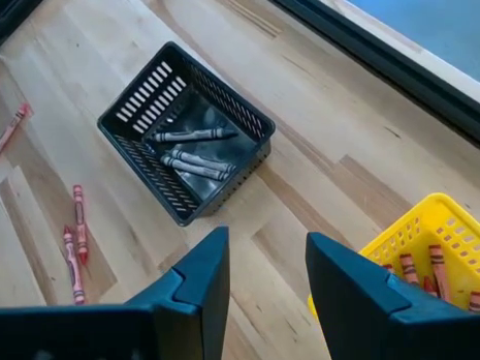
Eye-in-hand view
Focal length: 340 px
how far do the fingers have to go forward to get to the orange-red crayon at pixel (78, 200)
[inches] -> 10.2 inches.
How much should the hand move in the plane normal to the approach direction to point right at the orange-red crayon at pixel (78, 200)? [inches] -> 8.0 inches to the left; 3.7 inches down.
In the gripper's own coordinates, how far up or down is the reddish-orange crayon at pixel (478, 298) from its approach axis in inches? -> 3.8 inches down.
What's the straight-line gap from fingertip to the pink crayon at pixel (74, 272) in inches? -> 12.7 inches.
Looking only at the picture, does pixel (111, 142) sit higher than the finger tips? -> Yes.
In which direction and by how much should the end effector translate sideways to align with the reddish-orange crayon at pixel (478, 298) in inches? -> 5.9 inches to the right.
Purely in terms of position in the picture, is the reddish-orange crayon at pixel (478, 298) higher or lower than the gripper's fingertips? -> Lower.
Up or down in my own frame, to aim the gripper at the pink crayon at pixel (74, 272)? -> Down.
